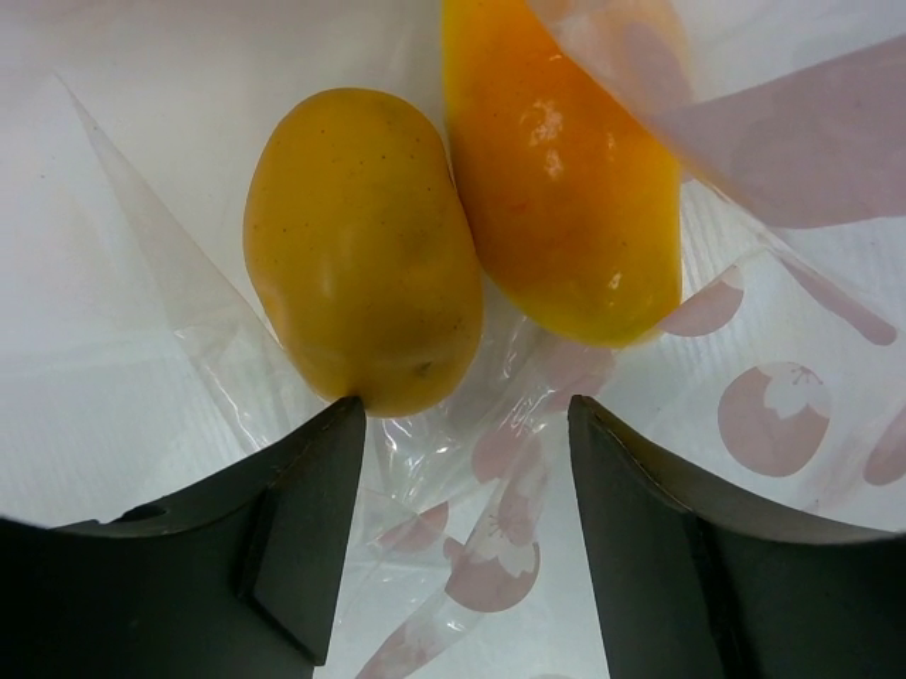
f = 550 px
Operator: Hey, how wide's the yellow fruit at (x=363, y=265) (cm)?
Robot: Approximately 5.7 centimetres.
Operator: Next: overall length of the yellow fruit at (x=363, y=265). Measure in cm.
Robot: Approximately 8.4 centimetres.
